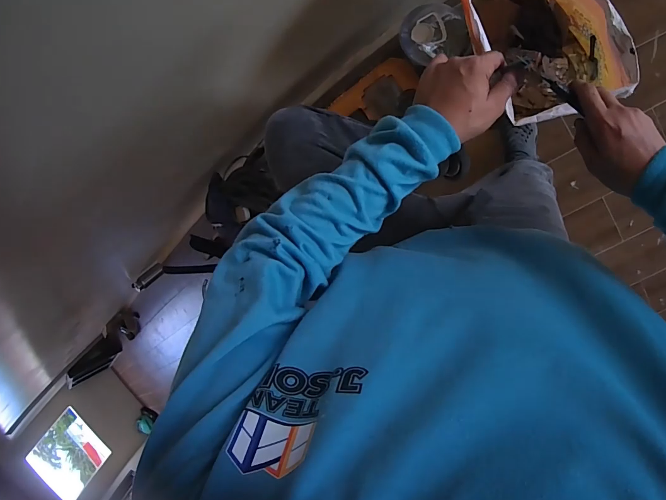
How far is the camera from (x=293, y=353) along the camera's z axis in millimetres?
263

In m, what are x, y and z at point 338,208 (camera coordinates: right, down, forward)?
(0.004, -0.035, 0.329)

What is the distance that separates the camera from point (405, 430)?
190 millimetres

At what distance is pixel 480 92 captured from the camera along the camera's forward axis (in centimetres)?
32.1

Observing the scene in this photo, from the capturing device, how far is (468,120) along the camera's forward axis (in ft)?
1.065

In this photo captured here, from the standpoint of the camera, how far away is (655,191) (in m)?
0.249

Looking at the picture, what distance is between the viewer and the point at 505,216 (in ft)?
1.764

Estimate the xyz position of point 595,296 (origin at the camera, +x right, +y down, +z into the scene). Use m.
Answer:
(0.215, 0.045, 0.268)

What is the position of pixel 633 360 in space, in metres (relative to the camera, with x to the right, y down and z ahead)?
(0.195, 0.084, 0.197)

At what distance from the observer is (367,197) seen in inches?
13.16

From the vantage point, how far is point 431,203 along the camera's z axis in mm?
598

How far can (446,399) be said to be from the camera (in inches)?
8.00
